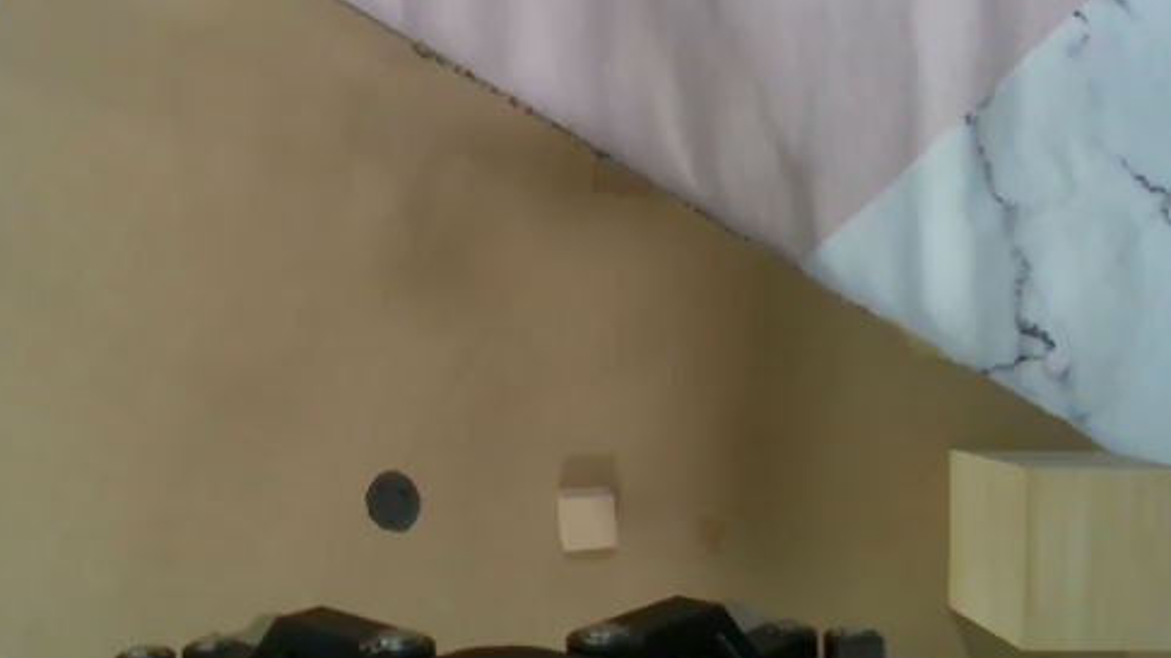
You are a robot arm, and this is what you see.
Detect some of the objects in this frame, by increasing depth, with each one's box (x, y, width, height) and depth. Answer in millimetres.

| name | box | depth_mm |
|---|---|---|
| small wooden cube | [559, 487, 58, 67] | 397 |
| black round disc | [366, 472, 56, 61] | 417 |

